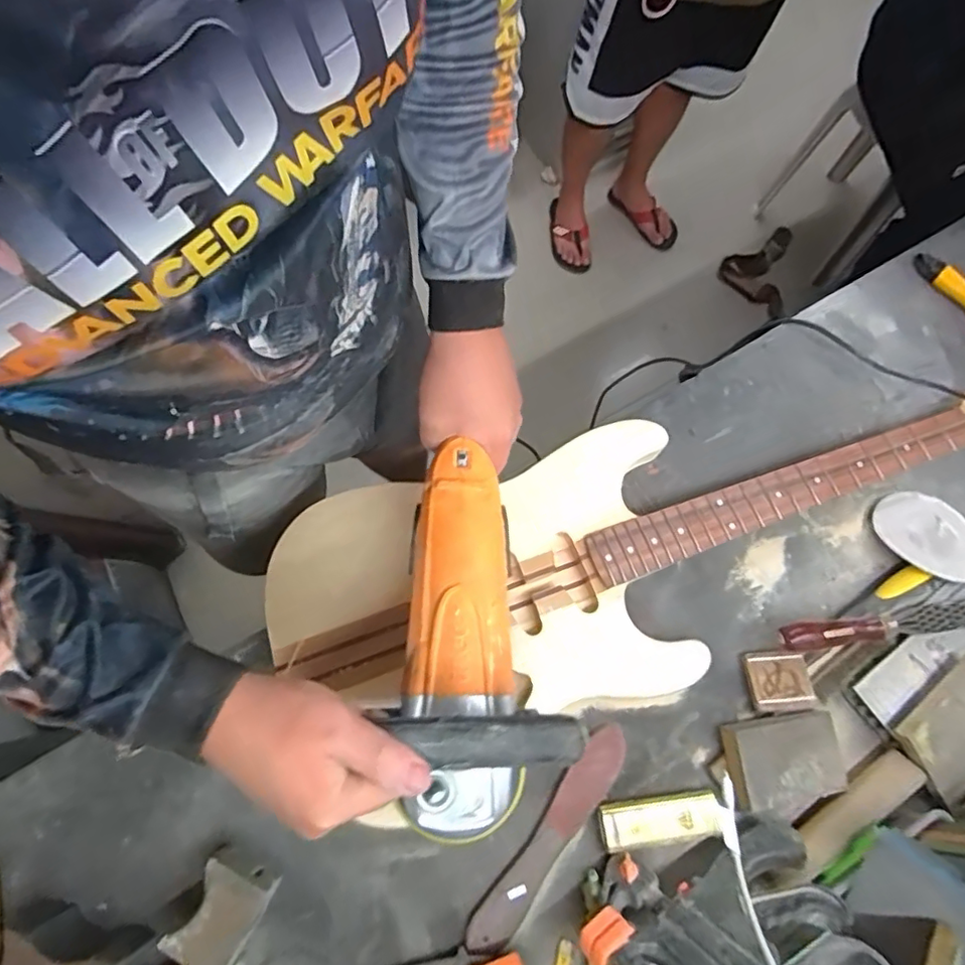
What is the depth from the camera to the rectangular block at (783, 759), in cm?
53.1
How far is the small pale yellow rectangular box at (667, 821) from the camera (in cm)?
53.2
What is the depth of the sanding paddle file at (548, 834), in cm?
52.7
